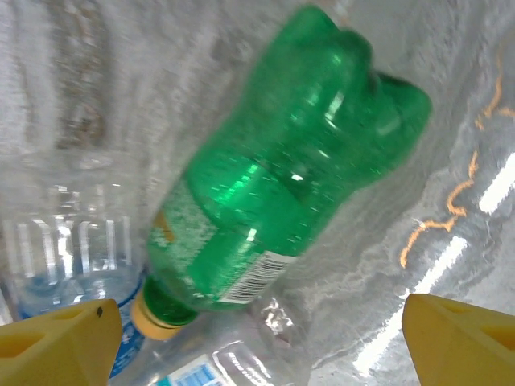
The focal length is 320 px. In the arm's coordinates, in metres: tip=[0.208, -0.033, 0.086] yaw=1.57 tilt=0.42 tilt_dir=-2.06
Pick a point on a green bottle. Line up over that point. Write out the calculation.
Green bottle: at (273, 185)
Going straight down, the gripper lands at: (285, 275)
Gap right in the picture ≈ -0.002 m
Gap up in the picture ≈ 0.036 m
Picture right, in the arm's axes = (cos(yaw), sin(yaw)) = (cos(1.57), sin(1.57)) = (0.001, 1.000)
Picture up, in the arm's axes = (-sin(yaw), cos(yaw)) = (-1.000, 0.001)
Move = gap right · picture right + gap up · picture up = -0.002 · (0.001, 1.000) + 0.036 · (-1.000, 0.001) = (-0.036, -0.002) m
Goal = tip + move = (0.208, -0.033) + (-0.036, -0.002) = (0.172, -0.035) m
Length of the move = √((-0.036)² + (-0.002)²) = 0.036 m
Lined up before moving (within 0.02 m)? 0.036 ≥ 0.02, so no
